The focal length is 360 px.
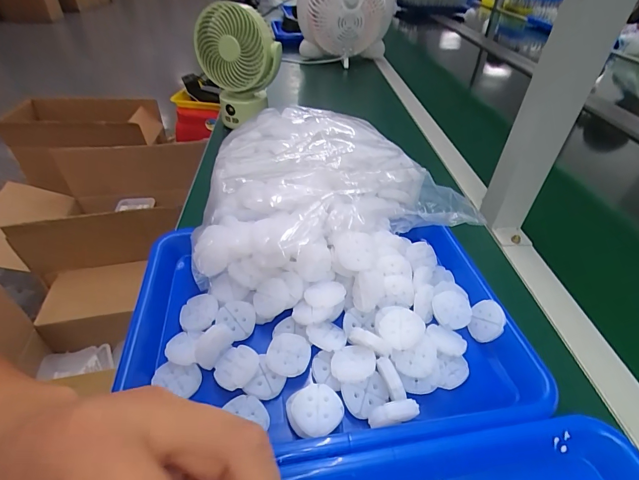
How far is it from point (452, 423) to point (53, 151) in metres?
1.286

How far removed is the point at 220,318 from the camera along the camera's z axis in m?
0.324

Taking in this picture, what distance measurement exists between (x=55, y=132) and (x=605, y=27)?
4.367 feet

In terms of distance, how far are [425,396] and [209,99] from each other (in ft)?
3.906

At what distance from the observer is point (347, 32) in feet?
3.185

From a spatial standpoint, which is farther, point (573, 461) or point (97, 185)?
point (97, 185)

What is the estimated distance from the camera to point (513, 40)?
2.031 meters

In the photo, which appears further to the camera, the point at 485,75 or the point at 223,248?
the point at 485,75

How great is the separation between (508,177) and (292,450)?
0.391 m

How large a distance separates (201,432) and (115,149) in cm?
110.4

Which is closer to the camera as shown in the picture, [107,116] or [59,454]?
[59,454]

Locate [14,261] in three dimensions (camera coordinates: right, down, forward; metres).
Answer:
(-0.744, 0.053, 0.870)

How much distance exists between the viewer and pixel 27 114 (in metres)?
1.196

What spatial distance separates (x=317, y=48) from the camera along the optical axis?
3.187 ft

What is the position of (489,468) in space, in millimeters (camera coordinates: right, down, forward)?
(117, 157, 245)

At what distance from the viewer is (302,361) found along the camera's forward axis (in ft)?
0.961

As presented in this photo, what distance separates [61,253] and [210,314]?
778mm

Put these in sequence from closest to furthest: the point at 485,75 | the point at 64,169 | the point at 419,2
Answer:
the point at 64,169 < the point at 419,2 < the point at 485,75

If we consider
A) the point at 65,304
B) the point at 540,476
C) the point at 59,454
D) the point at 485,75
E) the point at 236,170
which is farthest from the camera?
the point at 485,75

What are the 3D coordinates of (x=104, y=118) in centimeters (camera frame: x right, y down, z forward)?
(-70.4, -39.7, 116.8)

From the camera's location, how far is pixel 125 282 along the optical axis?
3.180ft

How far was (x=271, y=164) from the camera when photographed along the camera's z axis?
420 mm

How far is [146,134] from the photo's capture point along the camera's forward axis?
4.168 ft
